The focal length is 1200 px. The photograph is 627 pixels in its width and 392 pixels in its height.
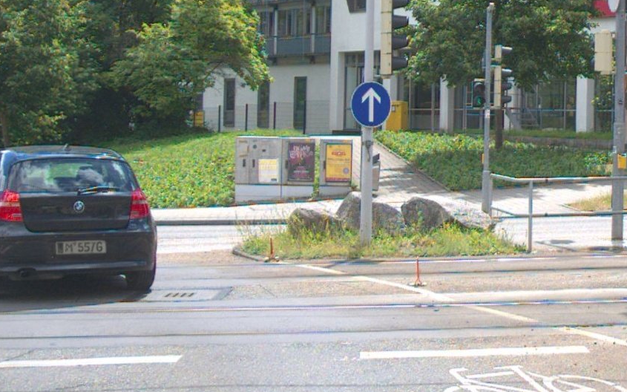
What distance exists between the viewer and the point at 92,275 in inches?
444

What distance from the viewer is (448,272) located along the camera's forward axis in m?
14.0

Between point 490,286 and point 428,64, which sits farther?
point 428,64

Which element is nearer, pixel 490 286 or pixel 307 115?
pixel 490 286

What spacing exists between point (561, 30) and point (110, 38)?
82.9 ft

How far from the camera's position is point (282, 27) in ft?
234

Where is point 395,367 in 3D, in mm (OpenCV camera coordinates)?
(559, 1115, 8250)

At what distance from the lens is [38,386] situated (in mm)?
8193

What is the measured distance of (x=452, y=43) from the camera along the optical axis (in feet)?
105

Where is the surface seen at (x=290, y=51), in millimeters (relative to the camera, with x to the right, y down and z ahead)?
(-1357, -8050, 70375)

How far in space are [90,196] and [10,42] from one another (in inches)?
940

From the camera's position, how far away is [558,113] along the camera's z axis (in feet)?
153

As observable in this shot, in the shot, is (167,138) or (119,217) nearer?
(119,217)

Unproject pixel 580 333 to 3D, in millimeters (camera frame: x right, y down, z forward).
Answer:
(2099, 1043, 9356)

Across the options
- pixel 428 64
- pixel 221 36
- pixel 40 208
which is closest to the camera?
pixel 40 208

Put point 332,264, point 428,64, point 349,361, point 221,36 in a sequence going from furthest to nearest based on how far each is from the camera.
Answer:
point 221,36, point 428,64, point 332,264, point 349,361

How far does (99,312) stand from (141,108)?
43295 millimetres

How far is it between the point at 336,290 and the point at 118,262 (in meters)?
2.42

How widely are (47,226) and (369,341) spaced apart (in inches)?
131

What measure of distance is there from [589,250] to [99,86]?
1475 inches

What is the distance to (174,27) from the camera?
52381 mm

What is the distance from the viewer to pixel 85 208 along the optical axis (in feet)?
37.5

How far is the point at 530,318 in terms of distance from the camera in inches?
408
